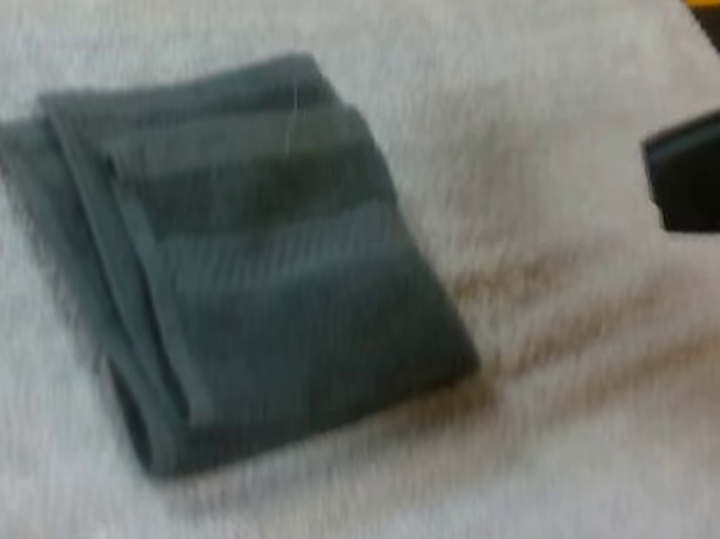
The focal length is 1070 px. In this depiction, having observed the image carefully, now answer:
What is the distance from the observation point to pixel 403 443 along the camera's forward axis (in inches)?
16.94

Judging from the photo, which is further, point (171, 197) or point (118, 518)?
point (171, 197)

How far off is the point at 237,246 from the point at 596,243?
0.204 meters

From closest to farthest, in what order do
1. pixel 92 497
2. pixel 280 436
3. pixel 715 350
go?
pixel 92 497 → pixel 280 436 → pixel 715 350

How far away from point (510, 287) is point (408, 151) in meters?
0.081

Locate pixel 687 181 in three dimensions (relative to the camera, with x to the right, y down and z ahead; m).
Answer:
(0.095, -0.025, 0.310)

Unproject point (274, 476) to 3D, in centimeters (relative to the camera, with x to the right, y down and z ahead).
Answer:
(-3.2, 7.7, 39.5)

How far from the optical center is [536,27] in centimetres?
61.3

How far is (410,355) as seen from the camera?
1.474 feet

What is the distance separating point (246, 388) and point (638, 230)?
0.262 metres

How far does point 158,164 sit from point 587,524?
236mm

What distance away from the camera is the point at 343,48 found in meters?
0.527

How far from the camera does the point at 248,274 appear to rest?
43.1cm

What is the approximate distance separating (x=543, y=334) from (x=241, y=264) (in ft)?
0.500

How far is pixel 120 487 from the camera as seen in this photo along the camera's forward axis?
1.200 ft

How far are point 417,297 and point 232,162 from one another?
97 mm

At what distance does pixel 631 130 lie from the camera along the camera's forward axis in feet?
2.000

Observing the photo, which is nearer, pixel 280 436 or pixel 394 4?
pixel 280 436

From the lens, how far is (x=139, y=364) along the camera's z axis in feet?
1.275

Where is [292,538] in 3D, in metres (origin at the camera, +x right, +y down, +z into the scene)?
(-0.025, 0.098, 0.386)

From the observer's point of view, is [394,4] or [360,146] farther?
[394,4]

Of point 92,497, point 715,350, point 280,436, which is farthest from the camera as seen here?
point 715,350

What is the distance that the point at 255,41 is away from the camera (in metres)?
0.501
